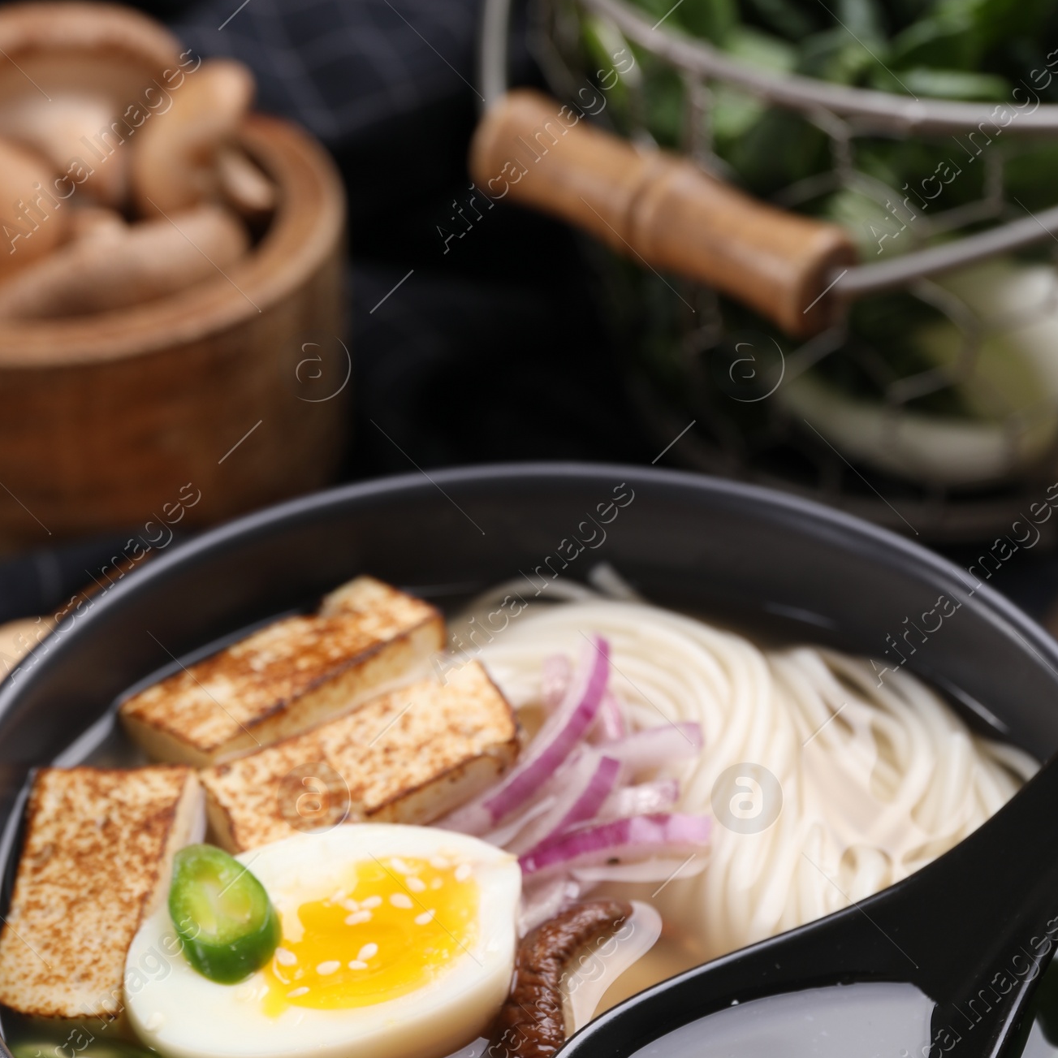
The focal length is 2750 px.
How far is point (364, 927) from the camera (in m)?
0.376
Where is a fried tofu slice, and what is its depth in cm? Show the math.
Location: (285, 675)
Edges: (137, 740), (437, 612)
Size in pixels = √((437 - 137)² + (740 - 612)²) = 326 px
Actual size ≈ 4.9 cm
Distance from the camera = focal length × actual size / size in pixels = 2750 × 4.9 / 326 = 41.3 cm
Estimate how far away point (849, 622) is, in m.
0.415
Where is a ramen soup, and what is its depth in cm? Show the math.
Location: (456, 902)
Edges: (5, 1004), (1025, 770)
Size in pixels = √((1025 - 5)² + (1004 - 770)²) = 1046 px
Actual size ≈ 14.7 cm
Distance from the camera = focal length × actual size / size in pixels = 2750 × 14.7 / 1046 = 38.6 cm
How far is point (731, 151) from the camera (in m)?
0.523
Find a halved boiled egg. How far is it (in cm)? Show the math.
Location: (343, 963)
Edges: (137, 1033), (519, 896)
Size in pixels = √((519 - 137)² + (1033 - 896)²) = 406 px
Actual size ≈ 5.5 cm
Distance from the camera = focal length × actual size / size in pixels = 2750 × 5.5 / 406 = 37.3 cm
